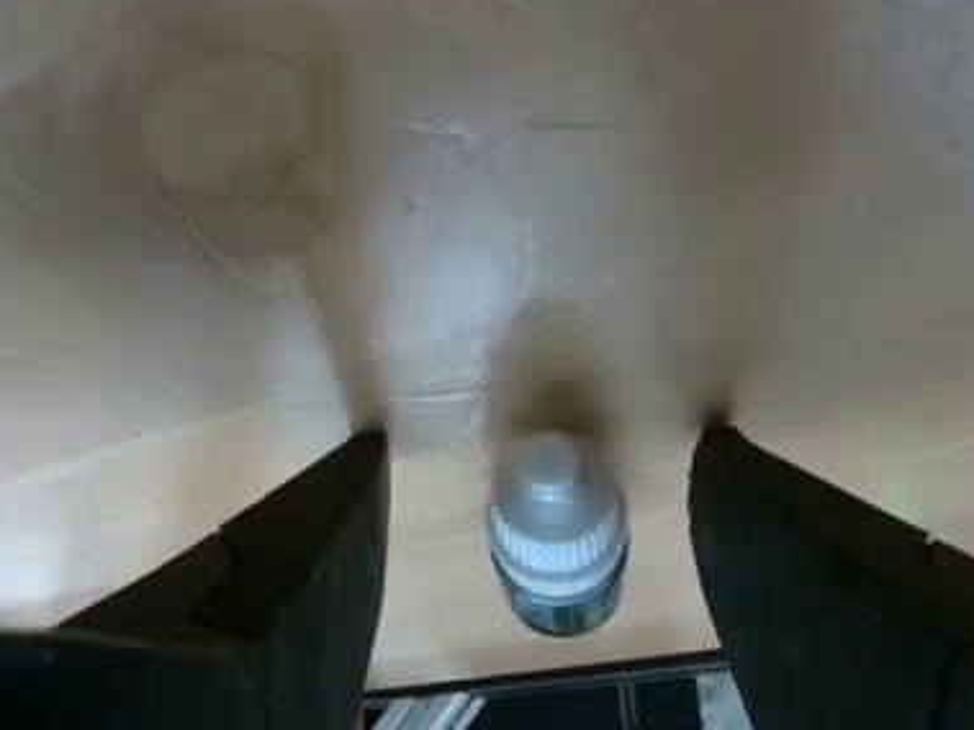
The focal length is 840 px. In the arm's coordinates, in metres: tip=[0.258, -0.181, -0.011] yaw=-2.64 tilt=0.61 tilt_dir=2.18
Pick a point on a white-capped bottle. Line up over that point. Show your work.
White-capped bottle: pixel (561, 541)
Where the gripper would land: (513, 463)
Gap right in the image: about 0.004 m
Gap up in the image: about 0.003 m
Image right, in the arm's axes = (cos(yaw), sin(yaw)) = (cos(-2.64), sin(-2.64)) = (-0.877, -0.481)
Image up, in the arm's axes = (-sin(yaw), cos(yaw)) = (0.481, -0.877)
Move = gap right * image right + gap up * image up = 0.004 * (-0.877, -0.481) + 0.003 * (0.481, -0.877) = (-0.002, -0.005) m
New position = tip + move = (0.258, -0.181) + (-0.002, -0.005) = (0.256, -0.186) m
Distance to move = sqrt((-0.002)^2 + (-0.005)^2) = 0.005 m
Lined up to begin with (within 0.02 m)? 0.005 < 0.02, so yes
